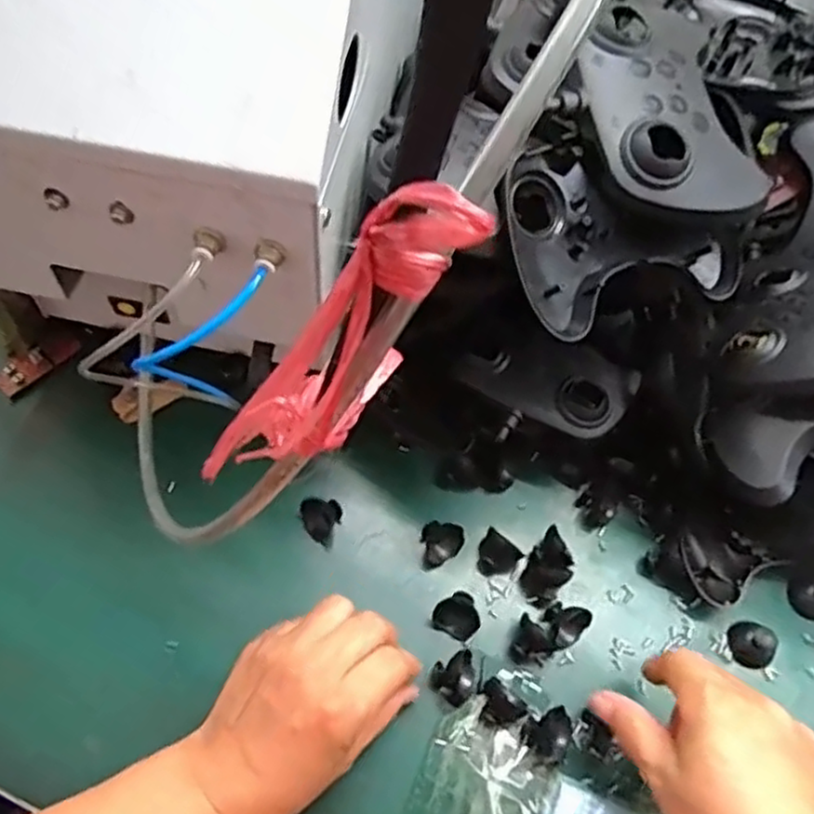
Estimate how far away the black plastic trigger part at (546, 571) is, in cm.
42.4
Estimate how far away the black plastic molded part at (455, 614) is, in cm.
41.2
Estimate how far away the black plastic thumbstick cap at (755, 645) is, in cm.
40.9
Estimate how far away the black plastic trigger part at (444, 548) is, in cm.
43.4
